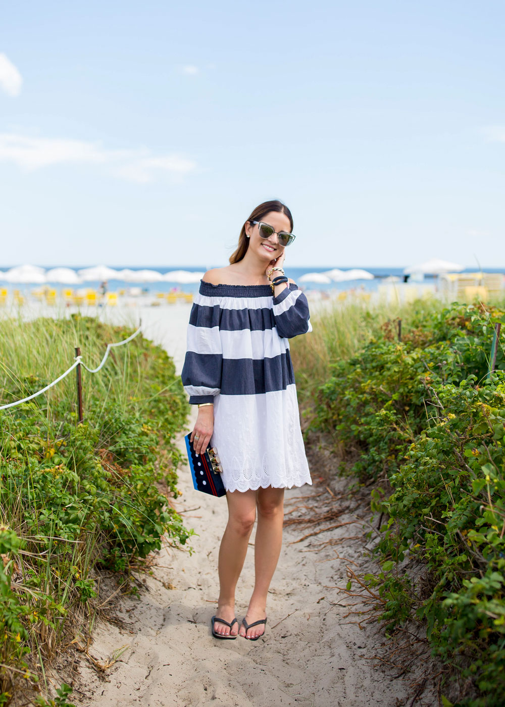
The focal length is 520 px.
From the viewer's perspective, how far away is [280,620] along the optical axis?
2.70 m

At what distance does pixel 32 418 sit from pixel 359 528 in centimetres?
216

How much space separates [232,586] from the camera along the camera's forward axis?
259 cm

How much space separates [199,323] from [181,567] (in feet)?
5.44

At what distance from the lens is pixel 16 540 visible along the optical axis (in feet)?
5.08

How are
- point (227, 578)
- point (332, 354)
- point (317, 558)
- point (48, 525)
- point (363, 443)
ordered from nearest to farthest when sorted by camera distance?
point (48, 525)
point (227, 578)
point (317, 558)
point (363, 443)
point (332, 354)

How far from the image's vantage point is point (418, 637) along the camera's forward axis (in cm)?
217

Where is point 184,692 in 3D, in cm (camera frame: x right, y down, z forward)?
(-28, 139, 213)

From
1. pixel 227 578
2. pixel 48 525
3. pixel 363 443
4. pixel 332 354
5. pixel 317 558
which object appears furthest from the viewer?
pixel 332 354

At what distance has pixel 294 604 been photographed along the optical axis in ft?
9.39

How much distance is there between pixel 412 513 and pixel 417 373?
141 centimetres

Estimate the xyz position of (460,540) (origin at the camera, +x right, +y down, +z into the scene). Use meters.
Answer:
(0.73, 0.65, 1.83)

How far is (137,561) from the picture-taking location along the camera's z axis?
284cm

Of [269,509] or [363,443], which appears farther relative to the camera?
[363,443]

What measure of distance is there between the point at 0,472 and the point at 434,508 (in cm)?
177

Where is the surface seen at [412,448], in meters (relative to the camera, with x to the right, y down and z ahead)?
(0.81, 0.48, 2.63)

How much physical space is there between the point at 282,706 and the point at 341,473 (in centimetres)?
199

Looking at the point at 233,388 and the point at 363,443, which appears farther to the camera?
the point at 363,443

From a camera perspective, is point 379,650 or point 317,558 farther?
point 317,558

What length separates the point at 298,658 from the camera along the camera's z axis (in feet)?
7.83

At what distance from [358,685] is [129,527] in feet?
3.97

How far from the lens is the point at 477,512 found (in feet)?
5.65

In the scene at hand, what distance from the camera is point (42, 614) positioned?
6.15ft
